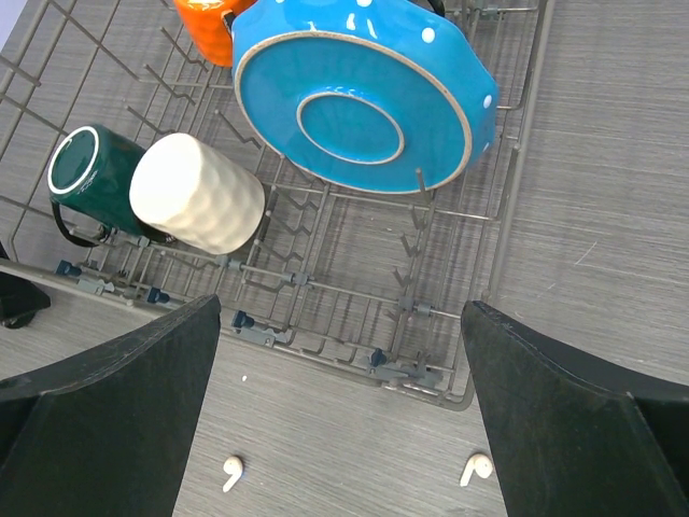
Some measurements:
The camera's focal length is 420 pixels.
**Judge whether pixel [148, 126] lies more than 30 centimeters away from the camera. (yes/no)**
Yes

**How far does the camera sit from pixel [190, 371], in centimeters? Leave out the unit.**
12.2

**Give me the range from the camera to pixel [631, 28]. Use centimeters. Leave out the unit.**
41.3

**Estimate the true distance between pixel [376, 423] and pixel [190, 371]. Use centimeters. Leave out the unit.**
28.6

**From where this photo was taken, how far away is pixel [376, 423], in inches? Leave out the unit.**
14.7

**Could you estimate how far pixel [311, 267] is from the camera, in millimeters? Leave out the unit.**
424

